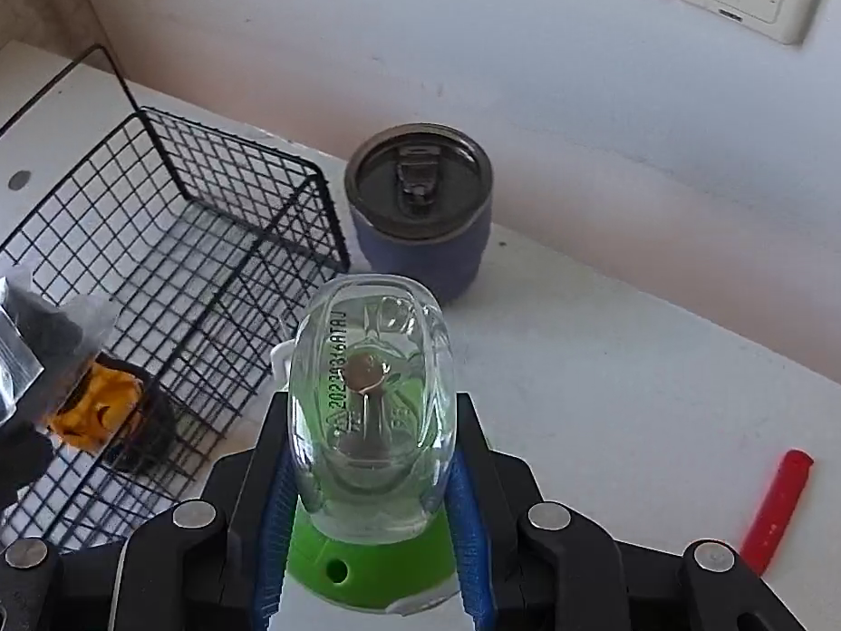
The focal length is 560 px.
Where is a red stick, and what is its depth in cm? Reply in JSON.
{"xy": [777, 508], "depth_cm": 21.7}
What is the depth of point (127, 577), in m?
0.062
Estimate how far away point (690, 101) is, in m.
0.304
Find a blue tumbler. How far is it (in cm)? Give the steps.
Position in the image: (419, 184)
Edges: (351, 209), (490, 215)
Span in the image = √((490 − 351)² + (215 − 209)²) = 139 px
Real span ≈ 6.7 cm
Depth = focal length × real span ÷ span in the image = 560 × 6.7 ÷ 139 = 27.0 cm
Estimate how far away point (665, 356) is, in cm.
28.7
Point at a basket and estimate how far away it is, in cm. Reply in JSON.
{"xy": [212, 234], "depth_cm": 38.1}
